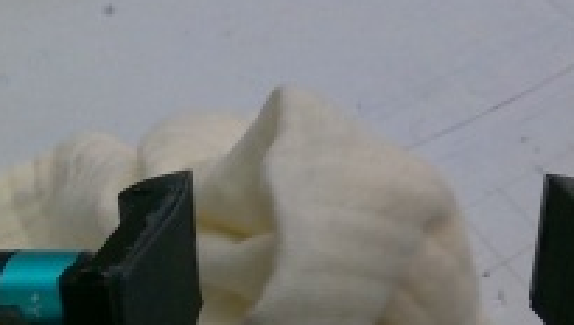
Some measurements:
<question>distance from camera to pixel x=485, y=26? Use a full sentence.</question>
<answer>Pixel x=485, y=26 is at a depth of 28.5 cm.</answer>
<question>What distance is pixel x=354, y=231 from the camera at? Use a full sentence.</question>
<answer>Along the camera's viewing axis, pixel x=354, y=231 is 9.4 cm out.</answer>
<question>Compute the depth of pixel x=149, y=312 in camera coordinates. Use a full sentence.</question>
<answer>The distance from the camera to pixel x=149, y=312 is 7.4 cm.</answer>
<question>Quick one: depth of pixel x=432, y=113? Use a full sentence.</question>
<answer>The z-distance from the camera to pixel x=432, y=113 is 24.4 cm.</answer>
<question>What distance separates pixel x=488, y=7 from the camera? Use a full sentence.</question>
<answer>Pixel x=488, y=7 is at a depth of 29.6 cm.</answer>
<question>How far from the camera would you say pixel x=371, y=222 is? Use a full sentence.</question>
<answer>The camera is separated from pixel x=371, y=222 by 9.5 cm.</answer>
